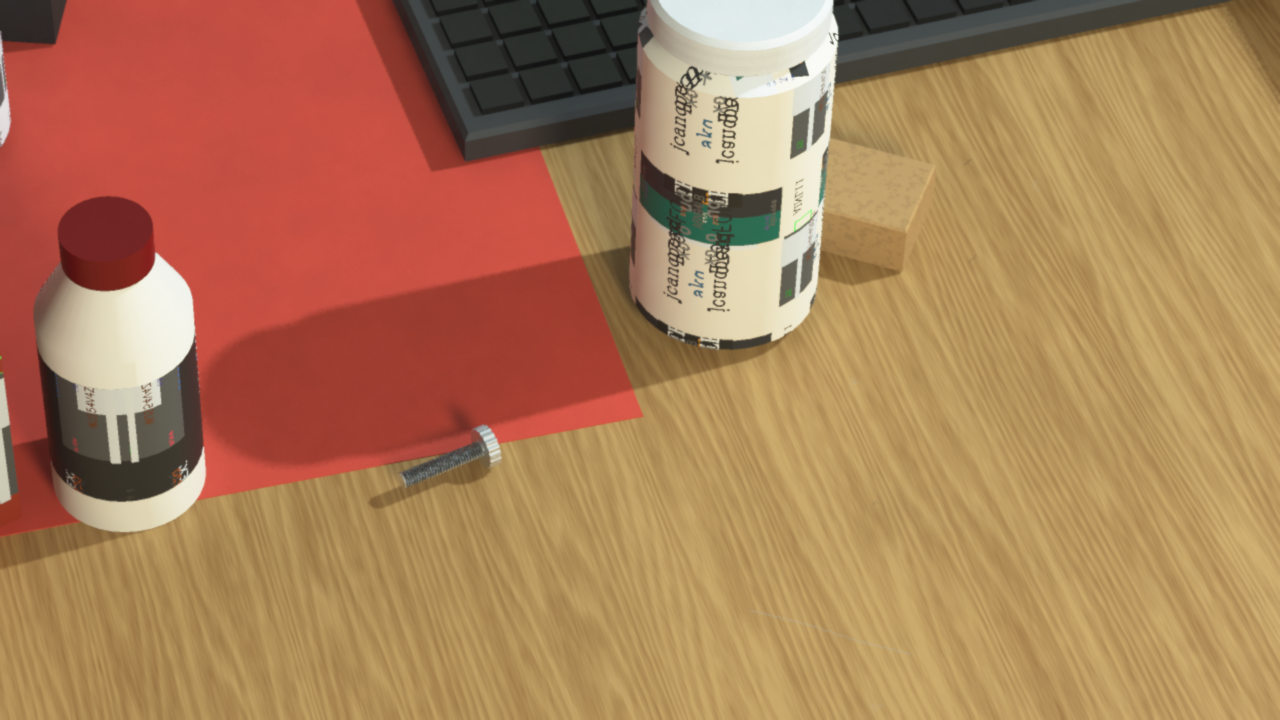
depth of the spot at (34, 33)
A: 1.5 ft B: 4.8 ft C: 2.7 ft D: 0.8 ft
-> B: 4.8 ft
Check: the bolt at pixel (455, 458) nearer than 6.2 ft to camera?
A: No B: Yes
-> B: Yes
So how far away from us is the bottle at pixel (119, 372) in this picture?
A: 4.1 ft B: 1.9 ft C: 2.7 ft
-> A: 4.1 ft
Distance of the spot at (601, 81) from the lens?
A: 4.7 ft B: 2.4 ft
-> A: 4.7 ft
